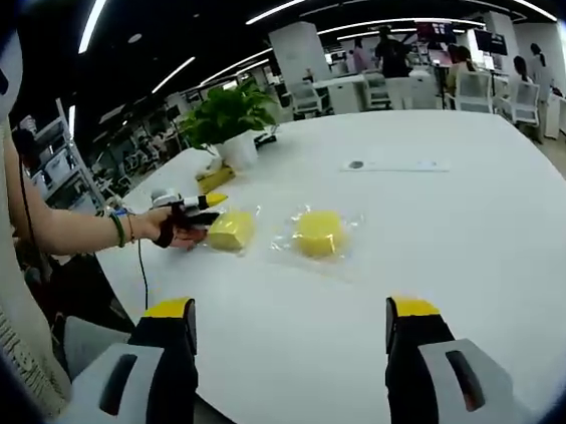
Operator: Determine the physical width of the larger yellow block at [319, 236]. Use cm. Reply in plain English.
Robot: The larger yellow block at [319, 236] is roughly 8.0 cm across.
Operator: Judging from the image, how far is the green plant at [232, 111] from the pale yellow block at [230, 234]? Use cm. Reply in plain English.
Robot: A straight line from the green plant at [232, 111] to the pale yellow block at [230, 234] would be 47.0 cm long.
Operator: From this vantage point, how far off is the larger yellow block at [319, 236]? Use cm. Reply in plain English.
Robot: Seen from the camera, the larger yellow block at [319, 236] lies at a depth of 33.2 cm.
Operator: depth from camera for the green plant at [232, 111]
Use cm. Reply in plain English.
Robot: The camera is separated from the green plant at [232, 111] by 66.2 cm.
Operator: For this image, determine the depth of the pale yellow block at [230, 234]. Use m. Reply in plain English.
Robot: From where the picture was taken, the pale yellow block at [230, 234] is about 0.406 m away.
